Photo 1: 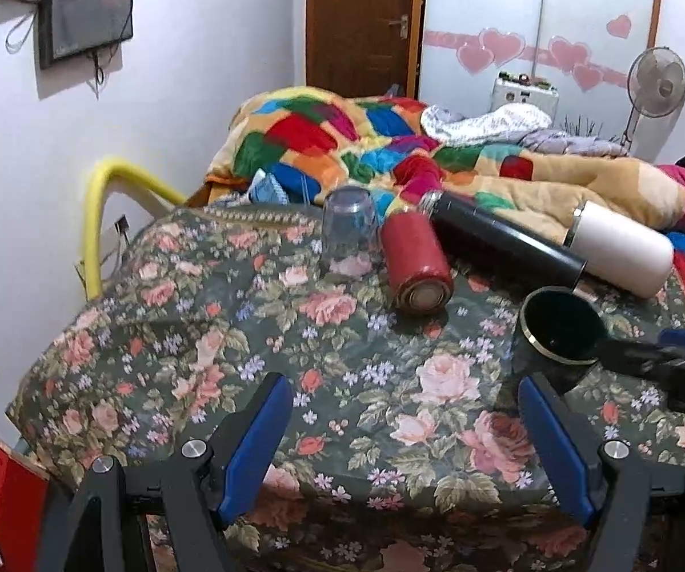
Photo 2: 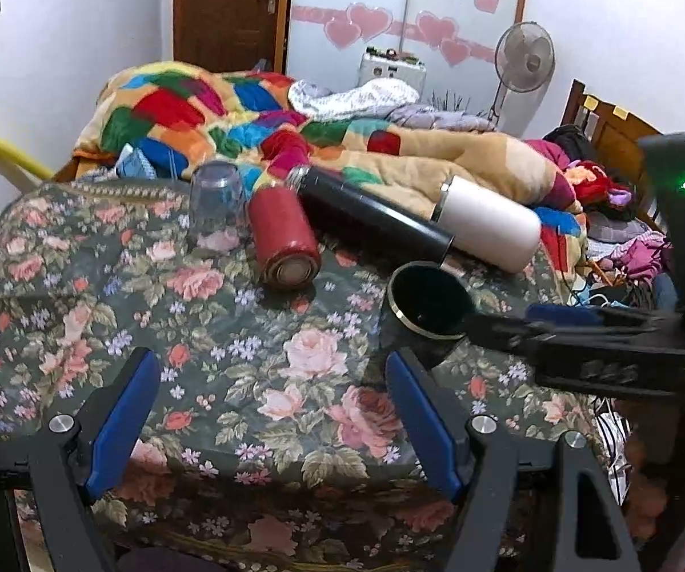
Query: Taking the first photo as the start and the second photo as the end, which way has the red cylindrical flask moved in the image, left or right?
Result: left
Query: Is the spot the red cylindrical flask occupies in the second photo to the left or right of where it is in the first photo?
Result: left
